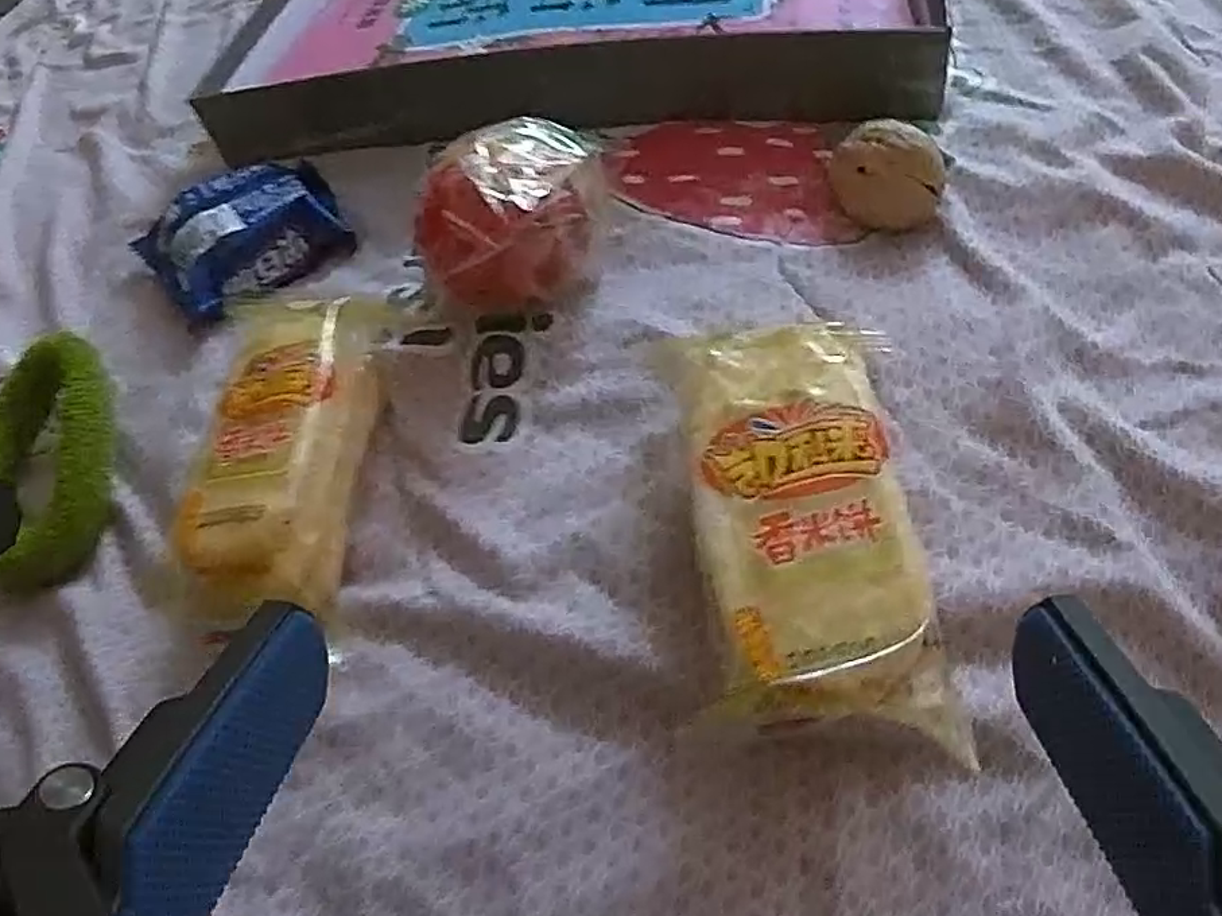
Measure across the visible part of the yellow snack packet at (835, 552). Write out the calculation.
Physical size ≈ 3.9 cm
Edge pixels: (703, 569), (919, 542)
Size in the image = √((919 − 703)² + (569 − 542)²) = 218 px
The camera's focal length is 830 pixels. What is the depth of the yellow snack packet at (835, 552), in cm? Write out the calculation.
Depth = focal length × physical size ÷ size in the image = 830 × 3.9 ÷ 218 = 14.8 cm
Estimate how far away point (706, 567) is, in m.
0.148
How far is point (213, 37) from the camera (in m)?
0.392
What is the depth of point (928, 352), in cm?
20.0
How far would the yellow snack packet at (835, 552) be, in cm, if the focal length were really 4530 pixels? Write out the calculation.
Depth = focal length × physical size ÷ size in the image = 4530 × 3.9 ÷ 218 = 81.0 cm
